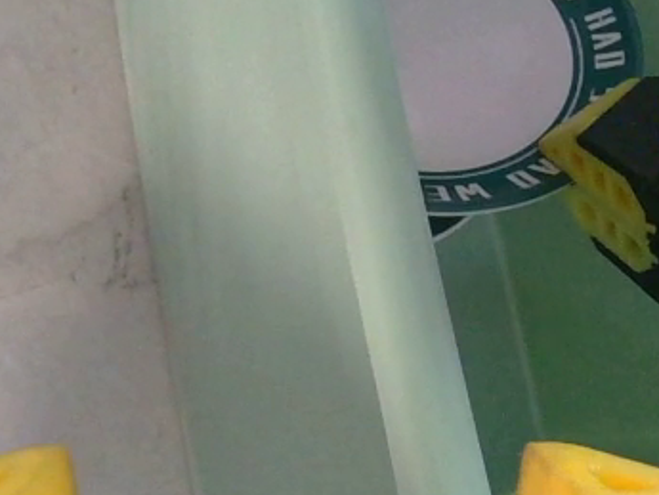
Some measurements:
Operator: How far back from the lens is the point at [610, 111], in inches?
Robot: Close to 9.8 inches.
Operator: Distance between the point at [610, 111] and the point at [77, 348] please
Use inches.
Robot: It comes to 8.4 inches.
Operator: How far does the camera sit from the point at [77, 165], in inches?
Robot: The camera is 11.9 inches from the point at [77, 165].
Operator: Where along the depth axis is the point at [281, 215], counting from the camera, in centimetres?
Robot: 19.3 centimetres, roughly.
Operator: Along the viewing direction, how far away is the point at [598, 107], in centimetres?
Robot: Around 25.5 centimetres.
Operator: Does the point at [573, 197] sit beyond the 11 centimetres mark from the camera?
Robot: yes
